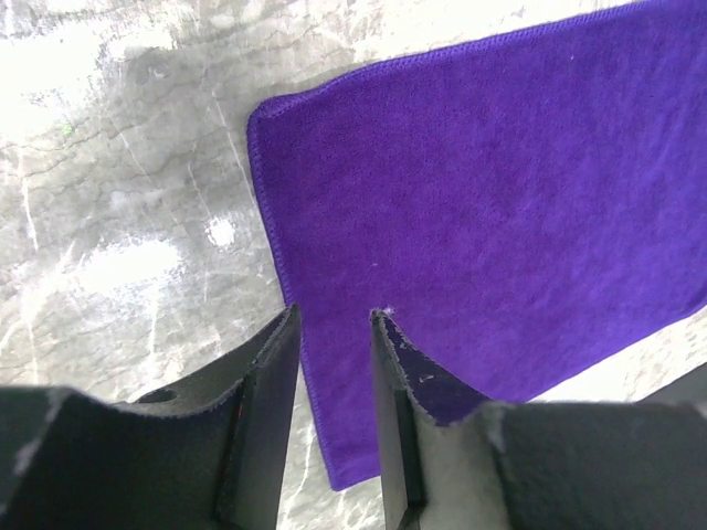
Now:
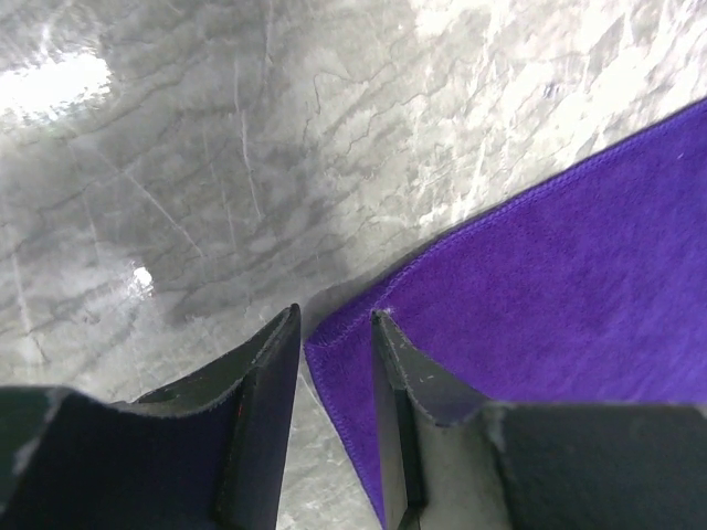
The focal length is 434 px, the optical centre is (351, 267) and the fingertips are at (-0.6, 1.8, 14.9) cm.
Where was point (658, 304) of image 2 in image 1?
[560, 203]
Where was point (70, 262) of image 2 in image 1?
out of view
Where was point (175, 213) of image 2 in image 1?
out of view
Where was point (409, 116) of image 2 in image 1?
out of view
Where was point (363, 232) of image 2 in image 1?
[307, 39]
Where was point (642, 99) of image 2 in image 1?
out of view
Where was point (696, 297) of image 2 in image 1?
[592, 208]
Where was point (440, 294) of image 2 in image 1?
[368, 119]
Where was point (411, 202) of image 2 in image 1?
[349, 25]
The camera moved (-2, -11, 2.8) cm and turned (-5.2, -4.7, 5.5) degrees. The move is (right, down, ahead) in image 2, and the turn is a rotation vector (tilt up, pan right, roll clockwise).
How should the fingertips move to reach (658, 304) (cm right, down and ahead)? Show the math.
Match in image 1: (560, 203)
Lens distortion: small
Corrected for the turn = (560, 203) rotated by (5.2, 4.7, -5.5) degrees = (601, 135)
Shift in y = 135 - 304 = -169 px
Pixels from centre = 135 - 267 = -132 px
Depth = (focal length * move down - pixels from centre * move ahead) / shift = (434 * (-11) - (-132) * 2.8) / (-169) = (-4774 - (-369.6)) / (-169) = -4404.4 / (-169) = 26.1 cm
Right of the camera ~ 18.8 cm
Down from the camera ~ 2.2 cm
Offset = (right, down, depth) - fingertips = (18.8, 2.2, 26.1) - (-0.6, 1.8, 14.9) = (19.4, 0.4, 11.2) cm
Would the fingertips close on that exact spot? no
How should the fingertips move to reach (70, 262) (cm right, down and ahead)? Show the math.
Match in image 1: out of view, so can't triangulate
Estimated depth ~ 13.1 cm
Right of the camera = (x - centre x) * depth / focal length = (70 - 351) * 13.1 / 434 = -8.5 cm
Down from the camera = (y - centre y) * depth / focal length = (262 - 267) * 13.1 / 434 = -0.2 cm
Offset = (right, down, depth) - fingertips = (-8.5, -0.2, 13.1) - (-0.6, 1.8, 14.9) = (-7.9, -2.0, -1.8) cm
Would the fingertips close on that exact spot? no
